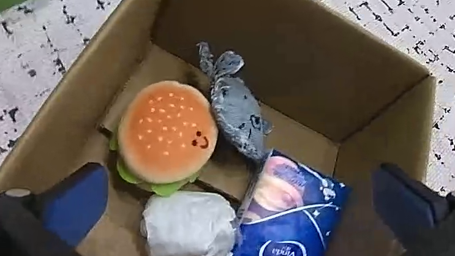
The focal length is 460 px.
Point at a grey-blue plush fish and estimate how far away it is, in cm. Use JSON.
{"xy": [238, 108], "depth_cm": 24.1}
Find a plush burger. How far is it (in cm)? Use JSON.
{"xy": [166, 133], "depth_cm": 21.8}
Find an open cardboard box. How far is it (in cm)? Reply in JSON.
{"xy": [296, 13], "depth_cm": 23.5}
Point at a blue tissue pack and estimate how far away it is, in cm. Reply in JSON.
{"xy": [290, 231], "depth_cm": 22.3}
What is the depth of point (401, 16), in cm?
40.0
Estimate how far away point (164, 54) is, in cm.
28.1
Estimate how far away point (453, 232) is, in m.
0.079
